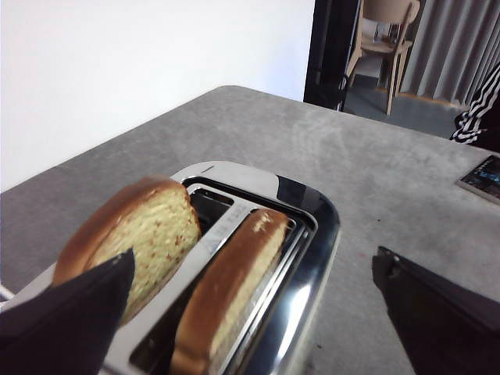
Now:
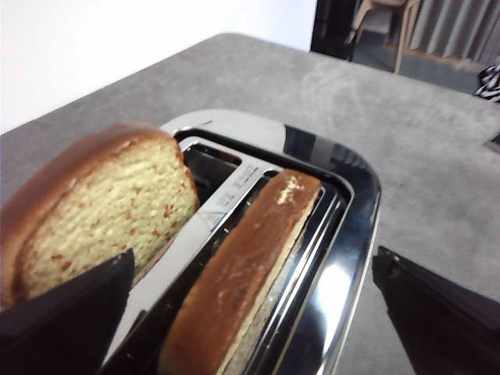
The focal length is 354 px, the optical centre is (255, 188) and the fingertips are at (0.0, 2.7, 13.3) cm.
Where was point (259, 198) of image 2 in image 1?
[242, 228]
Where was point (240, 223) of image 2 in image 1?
[229, 244]
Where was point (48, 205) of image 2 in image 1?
[103, 234]
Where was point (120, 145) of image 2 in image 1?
[149, 193]
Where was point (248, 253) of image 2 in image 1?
[234, 262]
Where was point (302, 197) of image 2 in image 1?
[271, 227]
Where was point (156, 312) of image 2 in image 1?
[169, 313]
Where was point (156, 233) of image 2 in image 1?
[169, 257]
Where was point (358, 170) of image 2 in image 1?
[322, 207]
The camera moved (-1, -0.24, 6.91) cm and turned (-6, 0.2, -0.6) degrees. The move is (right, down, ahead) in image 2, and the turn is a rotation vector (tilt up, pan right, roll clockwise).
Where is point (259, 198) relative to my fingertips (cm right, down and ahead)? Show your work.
Match in image 1: (242, 228)
Lens distortion: small
Without the rotation = (242, 228) rotated by (6, -0.2, 0.6) degrees = (241, 191)
Disparity in x = 241 − 259 = -18 px
Pixels from centre = 241 − 255 = -14 px
Depth = (focal length × move right − pixels from centre × move ahead) / disparity = (354 × (-1) − (-14) × 6.91) / (-18) = (-354 − (-96.74)) / (-18) = -257.26 / (-18) = 14.3 cm
Right of the camera = (x − centre x) × depth / focal length = (259 − 255) × 14.3 / 354 = 0.2 cm
Down from the camera = (y − centre y) × depth / focal length = (198 − 188) × 14.3 / 354 = 0.4 cm
Offset = (right, down, depth) − fingertips = (0.2, 0.4, 14.3) − (0.0, 2.7, 13.3) = (0.2, -2.3, 1.0) cm
Is that point where the fingertips would close? no
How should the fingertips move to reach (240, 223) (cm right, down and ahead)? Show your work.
Match in image 1: (229, 244)
Lens distortion: small
Without the rotation = (229, 244) rotated by (6, -0.2, 0.6) degrees = (228, 206)
Disparity in y = 206 − 223 = -17 px
Pixels from centre = 206 − 188 = 18 px
Depth = (focal length × move down − pixels from centre × move ahead) / disparity = (354 × (-0.24) − 18 × 6.91) / (-17) = (-84.96 − 124.38) / (-17) = -209.34 / (-17) = 12.3 cm
Right of the camera = (x − centre x) × depth / focal length = (240 − 255) × 12.3 / 354 = -0.5 cm
Down from the camera = (y − centre y) × depth / focal length = (223 − 188) × 12.3 / 354 = 1.2 cm
Offset = (right, down, depth) − fingertips = (-0.5, 1.2, 12.3) − (0.0, 2.7, 13.3) = (-0.5, -1.5, -1.0) cm
Is that point where the fingertips would close? maybe
